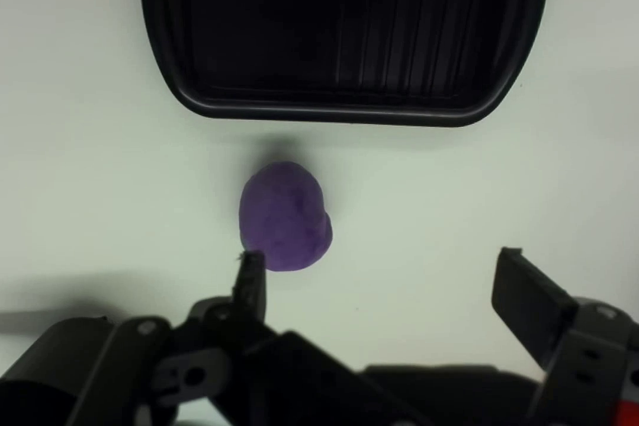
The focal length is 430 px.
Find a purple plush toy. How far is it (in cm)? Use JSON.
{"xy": [285, 226], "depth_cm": 29.3}
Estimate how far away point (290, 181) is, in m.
0.304
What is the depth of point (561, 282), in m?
0.400
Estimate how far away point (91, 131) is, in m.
0.335
